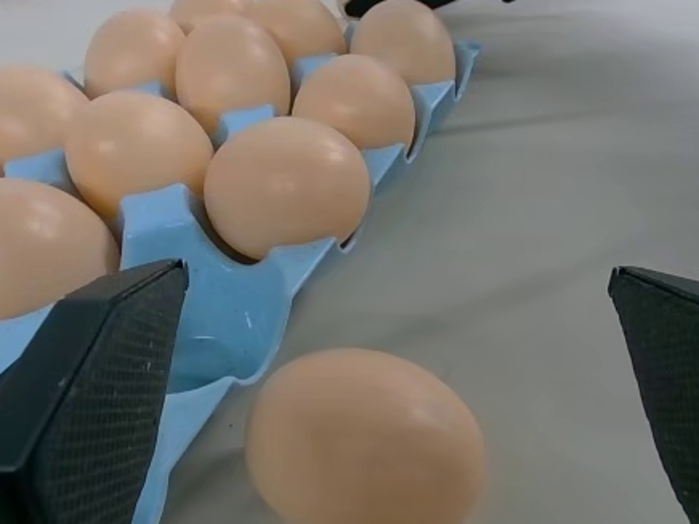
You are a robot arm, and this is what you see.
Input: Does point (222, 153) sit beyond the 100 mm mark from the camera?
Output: yes
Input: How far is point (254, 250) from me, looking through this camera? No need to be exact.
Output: 176 mm
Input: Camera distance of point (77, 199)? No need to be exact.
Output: 188 mm
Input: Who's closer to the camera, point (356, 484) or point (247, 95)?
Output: point (356, 484)
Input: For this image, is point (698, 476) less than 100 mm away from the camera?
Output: yes
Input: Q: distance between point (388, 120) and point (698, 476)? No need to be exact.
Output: 152 mm
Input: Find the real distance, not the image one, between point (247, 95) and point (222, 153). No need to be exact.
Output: 51 mm
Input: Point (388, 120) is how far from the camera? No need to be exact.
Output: 208 mm
